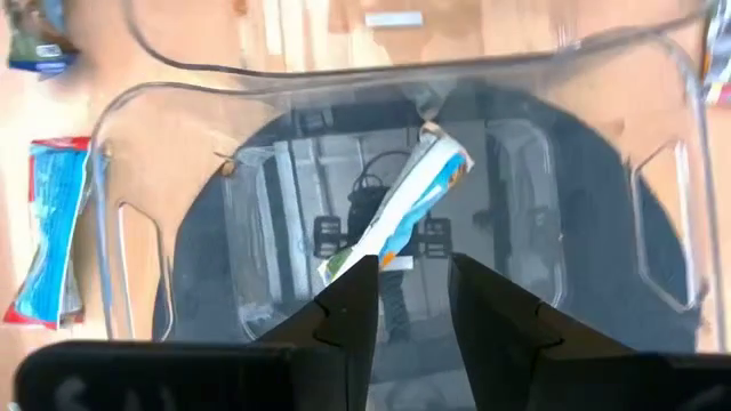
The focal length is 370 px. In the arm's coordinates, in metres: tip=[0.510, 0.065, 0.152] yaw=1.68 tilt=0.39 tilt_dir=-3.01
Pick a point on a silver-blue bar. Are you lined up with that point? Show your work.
Silver-blue bar: pixel (399, 206)
Where the gripper would land: (388, 249)
Offset right in the picture ≈ 0.007 m
Offset up in the picture ≈ 0.026 m
Picture right, in the arm's axes = (cos(yaw), sin(yaw)) = (cos(1.68), sin(1.68)) = (-0.109, 0.994)
Picture up, in the arm's axes = (-sin(yaw), cos(yaw)) = (-0.994, -0.109)
Move = offset right × picture right + offset up × picture up = 0.007 × (-0.109, 0.994) + 0.026 × (-0.994, -0.109) = (-0.027, 0.004) m
New position = tip + move = (0.510, 0.065) + (-0.027, 0.004) = (0.483, 0.069) m
Distance to move = √((-0.027)² + 0.004²) = 0.027 m
Lined up (within 0.02 m)? 0.027 ≥ 0.02, so no
